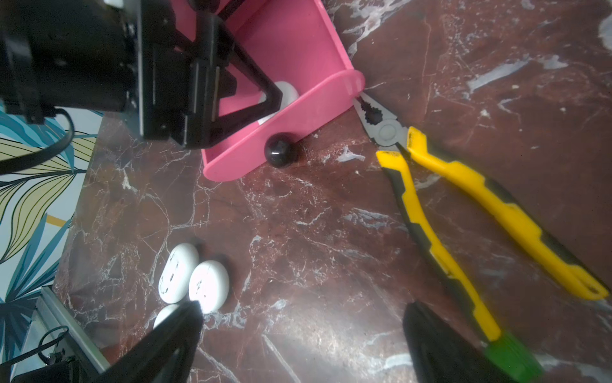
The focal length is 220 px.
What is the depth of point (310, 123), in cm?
20.3
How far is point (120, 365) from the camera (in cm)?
6.1
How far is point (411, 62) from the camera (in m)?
0.182
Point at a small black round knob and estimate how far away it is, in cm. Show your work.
Location: (279, 150)
Edge pixels: (271, 136), (286, 166)
Size in the image = sqrt((286 - 271)^2 + (166 - 136)^2) = 34 px
Physical size: about 2.9 cm
Depth = focal length * physical size / size in the image = 220 * 2.9 / 34 = 18.8 cm
